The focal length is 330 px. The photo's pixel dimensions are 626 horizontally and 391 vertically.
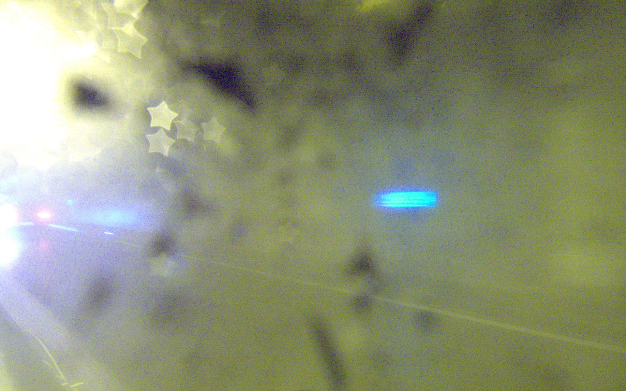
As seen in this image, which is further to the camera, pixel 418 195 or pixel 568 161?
pixel 418 195

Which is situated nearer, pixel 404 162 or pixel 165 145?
pixel 404 162

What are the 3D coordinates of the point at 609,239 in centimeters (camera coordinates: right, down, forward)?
(408, 59, 440)

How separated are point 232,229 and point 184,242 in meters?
2.56

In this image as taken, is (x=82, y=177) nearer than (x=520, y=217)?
No

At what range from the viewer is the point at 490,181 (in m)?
5.42

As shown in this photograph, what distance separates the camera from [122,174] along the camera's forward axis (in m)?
16.2

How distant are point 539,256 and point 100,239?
15167 mm

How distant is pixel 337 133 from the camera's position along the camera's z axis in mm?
7420

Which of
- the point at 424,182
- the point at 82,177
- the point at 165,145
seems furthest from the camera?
the point at 82,177

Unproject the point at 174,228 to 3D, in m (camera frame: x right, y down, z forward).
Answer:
(-5.49, 1.37, 13.34)

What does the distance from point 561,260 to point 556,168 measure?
129cm

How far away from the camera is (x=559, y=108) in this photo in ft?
15.7

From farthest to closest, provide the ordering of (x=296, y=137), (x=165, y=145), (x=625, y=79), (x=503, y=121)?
1. (x=165, y=145)
2. (x=296, y=137)
3. (x=503, y=121)
4. (x=625, y=79)

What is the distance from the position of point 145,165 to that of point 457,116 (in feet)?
42.6

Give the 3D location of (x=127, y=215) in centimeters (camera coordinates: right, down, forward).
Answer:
(-867, 97, 1564)

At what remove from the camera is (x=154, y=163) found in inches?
542

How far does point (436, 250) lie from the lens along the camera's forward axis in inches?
228

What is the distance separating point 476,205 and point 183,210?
396 inches

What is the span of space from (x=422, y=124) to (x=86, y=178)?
20.8 m

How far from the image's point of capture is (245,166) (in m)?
9.71

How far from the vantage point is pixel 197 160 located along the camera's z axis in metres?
11.4

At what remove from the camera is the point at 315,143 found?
7.83 m
